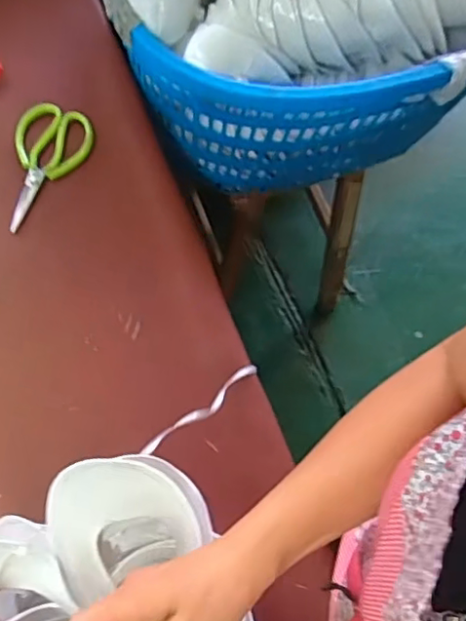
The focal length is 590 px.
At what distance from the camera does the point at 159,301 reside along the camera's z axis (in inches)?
29.00

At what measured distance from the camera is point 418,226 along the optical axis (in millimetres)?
1602

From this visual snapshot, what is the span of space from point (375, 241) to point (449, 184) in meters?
0.23

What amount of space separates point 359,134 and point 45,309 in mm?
502

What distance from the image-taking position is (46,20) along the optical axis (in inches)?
35.53

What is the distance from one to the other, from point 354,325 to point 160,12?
910mm

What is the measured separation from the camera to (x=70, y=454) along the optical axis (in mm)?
667

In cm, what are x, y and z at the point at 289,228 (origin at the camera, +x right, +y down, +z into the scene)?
(13.1, -19.8, 168.6)

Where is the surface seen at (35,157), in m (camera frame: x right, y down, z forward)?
(-0.271, -0.200, 0.801)

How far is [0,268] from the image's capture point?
28.58 inches

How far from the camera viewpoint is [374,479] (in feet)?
1.39

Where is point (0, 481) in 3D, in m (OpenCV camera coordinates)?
(-0.275, 0.203, 0.639)

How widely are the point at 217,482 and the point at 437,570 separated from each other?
0.44 metres

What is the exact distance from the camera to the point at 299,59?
0.83 meters

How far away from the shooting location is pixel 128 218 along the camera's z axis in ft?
2.57

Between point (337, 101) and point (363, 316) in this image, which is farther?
point (363, 316)

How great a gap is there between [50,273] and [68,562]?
39.6cm

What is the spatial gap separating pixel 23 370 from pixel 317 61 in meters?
0.54

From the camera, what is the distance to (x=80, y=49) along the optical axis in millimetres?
891
